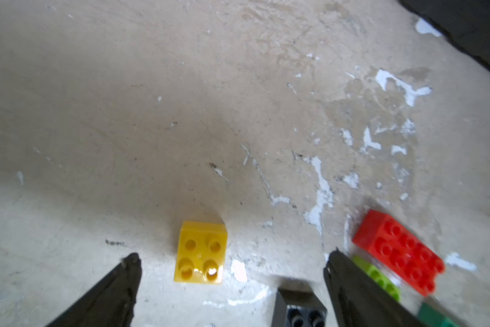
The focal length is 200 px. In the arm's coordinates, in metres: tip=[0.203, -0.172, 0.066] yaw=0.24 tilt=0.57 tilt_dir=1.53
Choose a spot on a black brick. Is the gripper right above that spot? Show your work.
Black brick: pixel (298, 310)
Going straight down, the gripper lands at: (227, 235)
Gap right in the image ≈ 0.050 m
Gap up in the image ≈ -0.051 m
Image right, in the arm's axes = (cos(yaw), sin(yaw)) = (cos(0.24), sin(0.24)) = (0.971, 0.238)
Image up, in the arm's axes = (-sin(yaw), cos(yaw)) = (-0.238, 0.971)
Move = gap right × image right + gap up × image up = 0.050 × (0.971, 0.238) + (-0.051) × (-0.238, 0.971) = (0.061, -0.038) m
Goal = tip + move = (0.203, -0.172) + (0.061, -0.038) = (0.264, -0.210) m
Length of the move = √(0.061² + (-0.038)²) = 0.072 m
Lined up (within 0.02 m)? 0.072 ≥ 0.02, so no
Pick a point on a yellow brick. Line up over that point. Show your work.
Yellow brick: pixel (200, 252)
Going straight down, the gripper lands at: (227, 235)
Gap right in the image ≈ -0.018 m
Gap up in the image ≈ -0.009 m
Image right, in the arm's axes = (cos(yaw), sin(yaw)) = (cos(0.24), sin(0.24)) = (0.971, 0.238)
Image up, in the arm's axes = (-sin(yaw), cos(yaw)) = (-0.238, 0.971)
Move = gap right × image right + gap up × image up = -0.018 × (0.971, 0.238) + (-0.009) × (-0.238, 0.971) = (-0.015, -0.013) m
Goal = tip + move = (0.203, -0.172) + (-0.015, -0.013) = (0.188, -0.185) m
Length of the move = √((-0.015)² + (-0.013)²) = 0.01985 m
Lined up already (within 0.02 m)? 0.01985 < 0.02, so yes
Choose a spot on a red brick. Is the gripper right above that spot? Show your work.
Red brick: pixel (398, 251)
Going straight down, the gripper lands at: (227, 235)
Gap right in the image ≈ 0.134 m
Gap up in the image ≈ -0.019 m
Image right, in the arm's axes = (cos(yaw), sin(yaw)) = (cos(0.24), sin(0.24)) = (0.971, 0.238)
Image up, in the arm's axes = (-sin(yaw), cos(yaw)) = (-0.238, 0.971)
Move = gap right × image right + gap up × image up = 0.134 × (0.971, 0.238) + (-0.019) × (-0.238, 0.971) = (0.135, 0.013) m
Goal = tip + move = (0.203, -0.172) + (0.135, 0.013) = (0.338, -0.159) m
Length of the move = √(0.135² + 0.013²) = 0.136 m
Lined up (within 0.02 m)? 0.136 ≥ 0.02, so no
